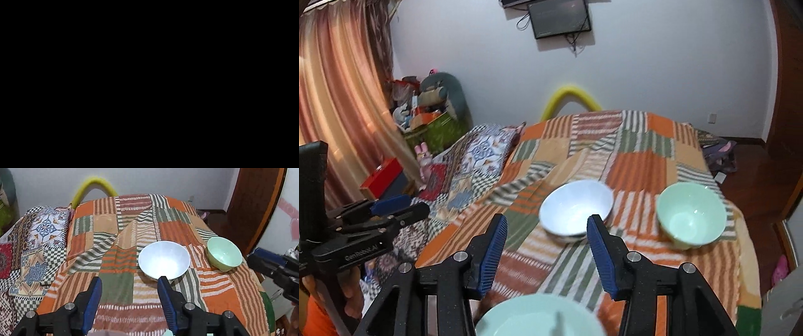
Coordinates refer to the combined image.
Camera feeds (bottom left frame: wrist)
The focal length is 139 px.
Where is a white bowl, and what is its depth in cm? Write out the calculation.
Location: (164, 262)
Endpoints: (137, 259), (190, 261)
Size in the image = sqrt((190 - 137)^2 + (261 - 259)^2) = 53 px
True size ≈ 14.6 cm
Distance from the camera = focal length * true size / size in the image = 139 * 14.6 / 53 = 38.3 cm
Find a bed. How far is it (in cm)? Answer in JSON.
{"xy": [232, 301], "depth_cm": 27.7}
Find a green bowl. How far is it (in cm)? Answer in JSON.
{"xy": [224, 253], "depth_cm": 41.9}
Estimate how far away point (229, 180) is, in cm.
162.3
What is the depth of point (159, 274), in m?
0.38
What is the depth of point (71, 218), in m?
0.68
